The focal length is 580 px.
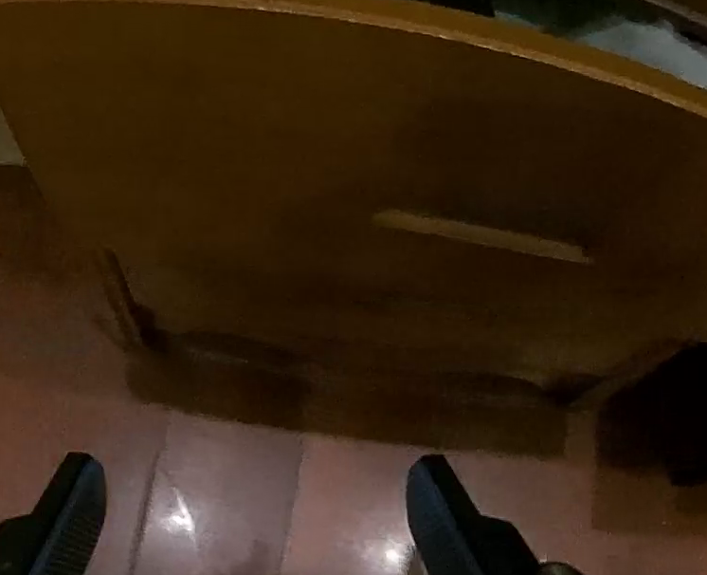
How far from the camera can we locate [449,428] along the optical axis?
1.737ft

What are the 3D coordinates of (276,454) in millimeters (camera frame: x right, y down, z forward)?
(-66, 148, 500)

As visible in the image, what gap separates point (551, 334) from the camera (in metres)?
0.403

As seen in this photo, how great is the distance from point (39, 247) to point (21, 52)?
37.5 centimetres

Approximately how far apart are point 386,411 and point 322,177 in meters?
0.316

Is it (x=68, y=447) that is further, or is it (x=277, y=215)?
(x=68, y=447)

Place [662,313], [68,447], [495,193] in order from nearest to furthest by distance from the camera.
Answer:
1. [495,193]
2. [662,313]
3. [68,447]

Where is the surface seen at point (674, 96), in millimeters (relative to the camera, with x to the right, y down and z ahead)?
(132, -75, 200)

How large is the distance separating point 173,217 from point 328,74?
0.140 m

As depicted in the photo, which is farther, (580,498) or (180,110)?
(580,498)

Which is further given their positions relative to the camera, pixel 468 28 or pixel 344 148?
pixel 344 148

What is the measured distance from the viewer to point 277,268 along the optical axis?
0.356 m

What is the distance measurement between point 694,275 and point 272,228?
251 mm

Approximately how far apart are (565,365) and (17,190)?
0.569 m

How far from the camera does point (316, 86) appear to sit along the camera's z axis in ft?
0.707

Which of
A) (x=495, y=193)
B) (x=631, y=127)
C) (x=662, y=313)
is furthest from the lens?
(x=662, y=313)

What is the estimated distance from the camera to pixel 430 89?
21.3cm

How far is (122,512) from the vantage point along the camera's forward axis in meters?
0.450

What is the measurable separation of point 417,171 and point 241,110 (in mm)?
82

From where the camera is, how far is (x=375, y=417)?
530 mm

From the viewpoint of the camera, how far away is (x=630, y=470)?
527 millimetres

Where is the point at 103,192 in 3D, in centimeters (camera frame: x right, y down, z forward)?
(-13.3, -5.2, 29.0)

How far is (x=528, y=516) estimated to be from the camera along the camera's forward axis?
49.5cm
